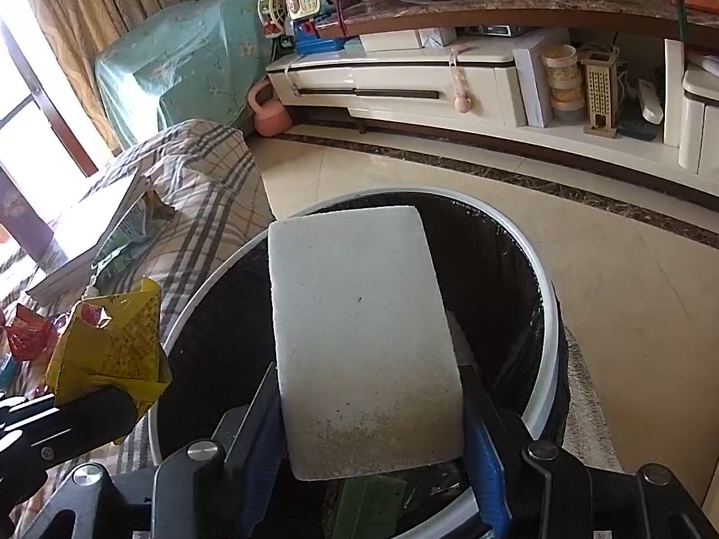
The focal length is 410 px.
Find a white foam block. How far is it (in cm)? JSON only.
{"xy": [365, 358], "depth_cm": 10.3}
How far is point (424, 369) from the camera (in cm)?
10.3
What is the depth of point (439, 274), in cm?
24.0
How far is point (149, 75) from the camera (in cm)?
150.3
